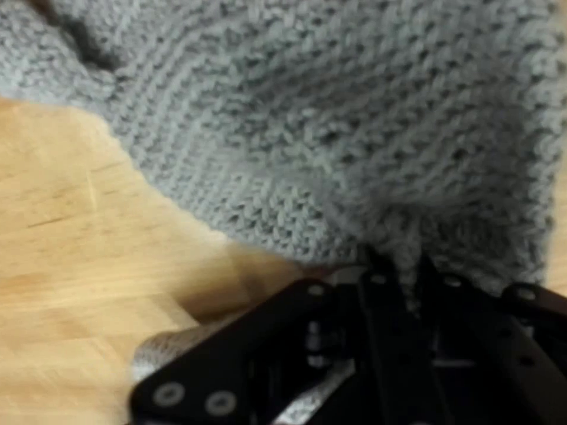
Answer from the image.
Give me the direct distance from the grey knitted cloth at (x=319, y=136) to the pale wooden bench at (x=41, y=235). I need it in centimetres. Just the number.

16

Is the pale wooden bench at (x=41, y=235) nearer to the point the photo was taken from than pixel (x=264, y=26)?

no

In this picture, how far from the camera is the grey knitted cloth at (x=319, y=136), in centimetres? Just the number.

14

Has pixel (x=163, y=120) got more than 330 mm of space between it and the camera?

no

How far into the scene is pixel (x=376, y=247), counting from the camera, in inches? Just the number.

6

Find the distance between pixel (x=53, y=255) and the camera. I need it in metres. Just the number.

0.23

